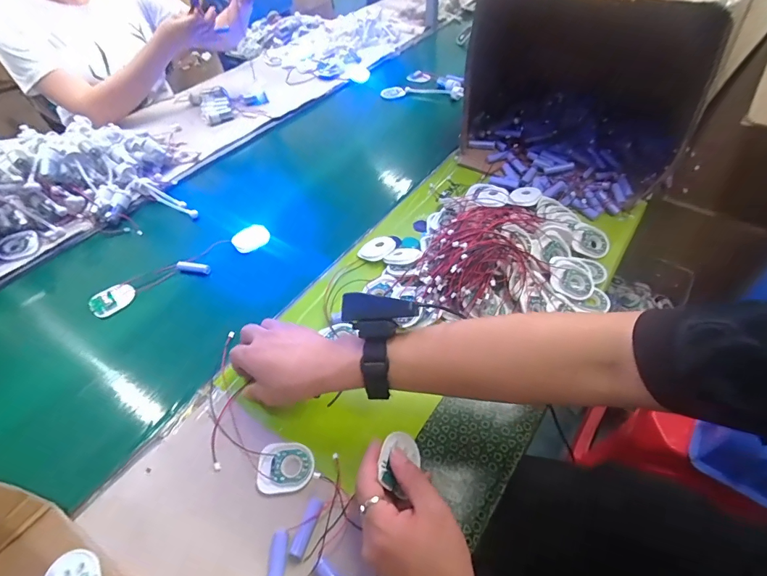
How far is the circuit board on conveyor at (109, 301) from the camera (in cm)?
59.5
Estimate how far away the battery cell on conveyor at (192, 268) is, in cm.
62.9
